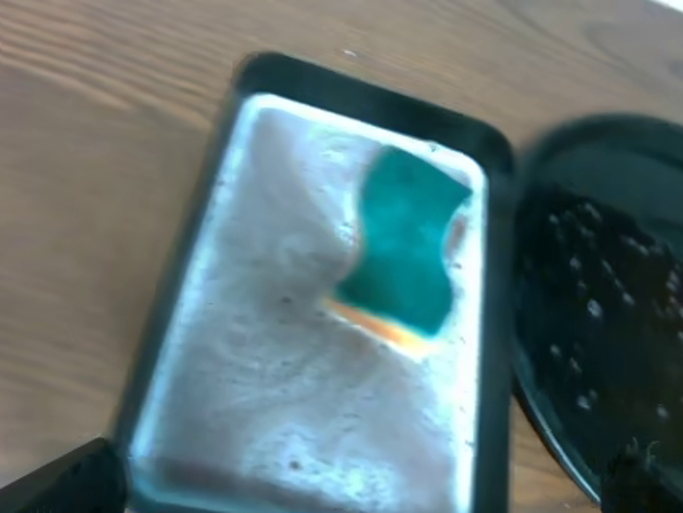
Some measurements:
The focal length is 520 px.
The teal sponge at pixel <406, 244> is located 22.1 centimeters from the end effector's fingertips.
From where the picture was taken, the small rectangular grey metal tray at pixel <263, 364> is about 27.9 centimeters away.
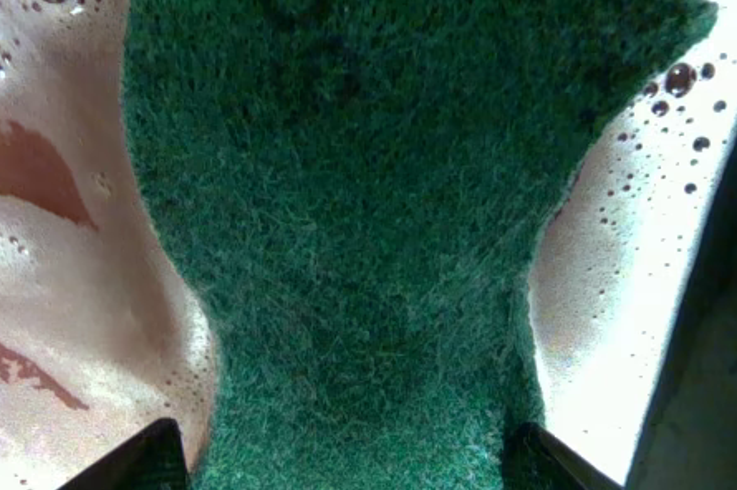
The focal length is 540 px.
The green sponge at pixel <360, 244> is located 3.9 centimeters from the end effector's fingertips.
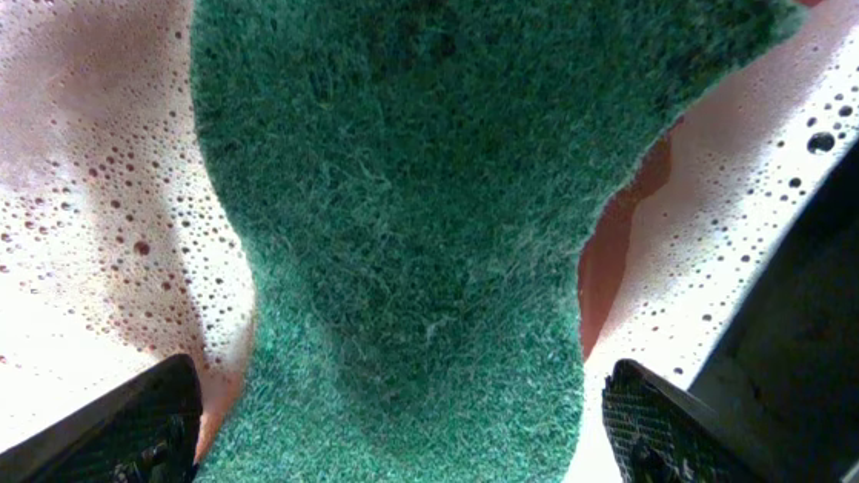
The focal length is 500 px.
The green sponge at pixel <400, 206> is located 3.8 centimeters from the end effector's fingertips.
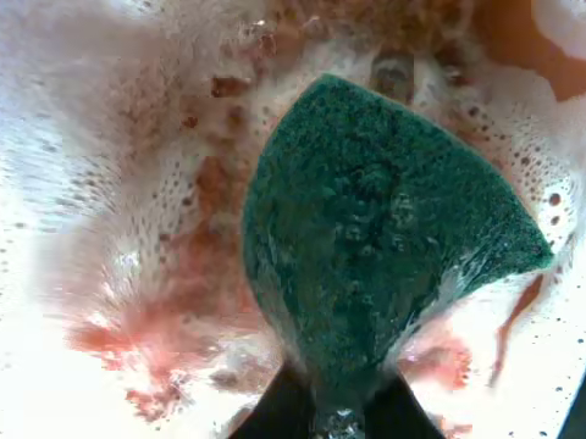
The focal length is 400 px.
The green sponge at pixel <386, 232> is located 4.0 centimeters from the end effector's fingertips.
